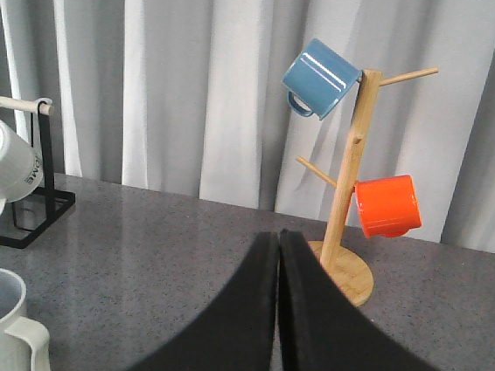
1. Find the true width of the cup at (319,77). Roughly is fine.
7 cm
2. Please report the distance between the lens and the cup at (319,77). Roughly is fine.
47 cm
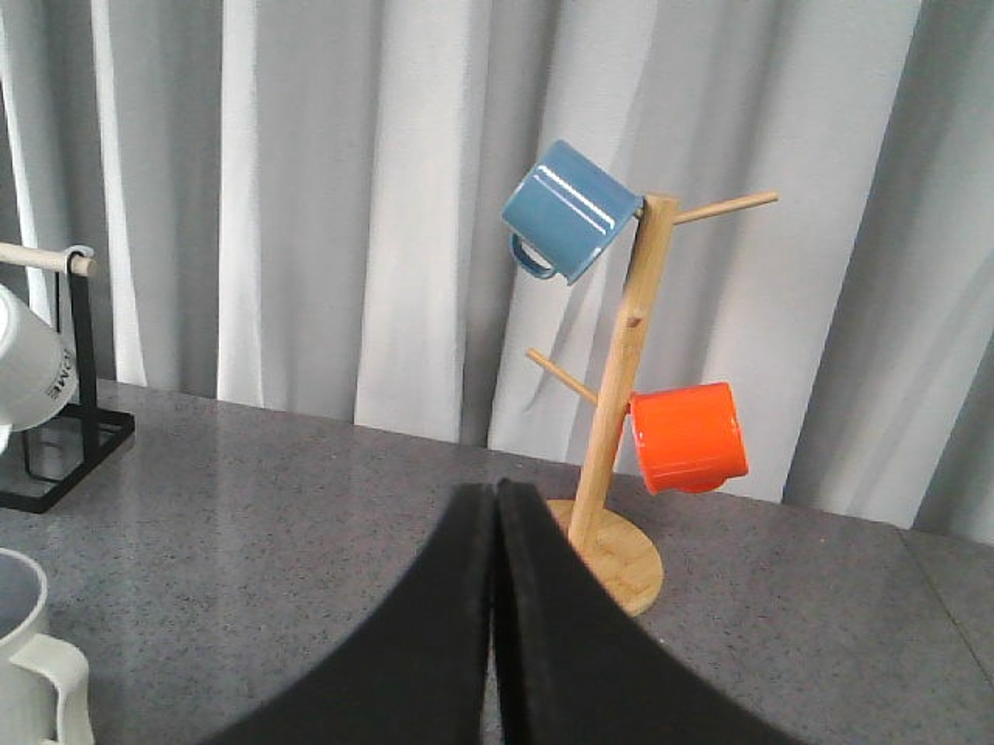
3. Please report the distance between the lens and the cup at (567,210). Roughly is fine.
47 cm
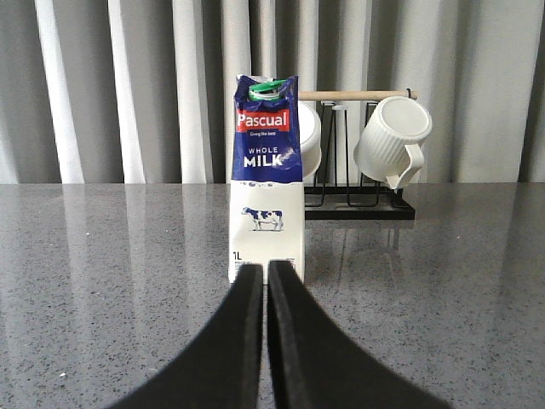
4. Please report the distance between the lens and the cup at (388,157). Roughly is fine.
55 cm
